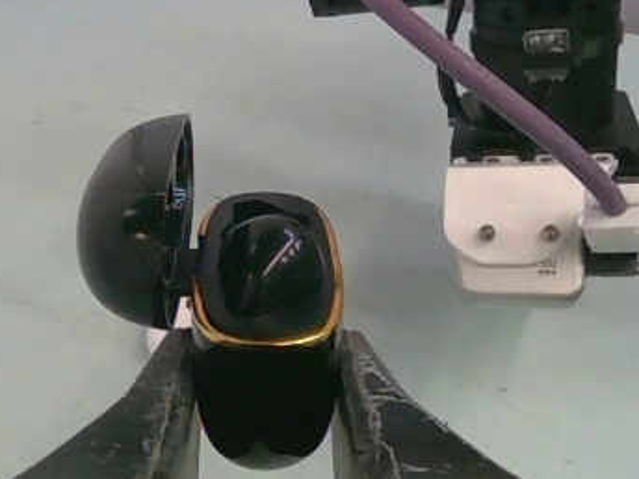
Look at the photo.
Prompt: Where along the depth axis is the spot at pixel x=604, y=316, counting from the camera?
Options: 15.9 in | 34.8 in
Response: 15.9 in

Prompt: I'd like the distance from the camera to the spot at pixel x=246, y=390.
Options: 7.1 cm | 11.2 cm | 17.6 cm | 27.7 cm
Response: 11.2 cm

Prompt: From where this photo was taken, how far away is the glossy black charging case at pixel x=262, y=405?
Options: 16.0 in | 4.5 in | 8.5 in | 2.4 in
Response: 4.5 in

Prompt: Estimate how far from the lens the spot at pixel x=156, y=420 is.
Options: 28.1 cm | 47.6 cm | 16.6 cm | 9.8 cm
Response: 9.8 cm

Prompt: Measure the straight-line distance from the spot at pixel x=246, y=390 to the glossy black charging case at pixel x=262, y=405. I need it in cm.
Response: 0.3 cm.

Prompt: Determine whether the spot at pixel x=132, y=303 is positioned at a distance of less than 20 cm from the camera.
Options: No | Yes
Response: Yes

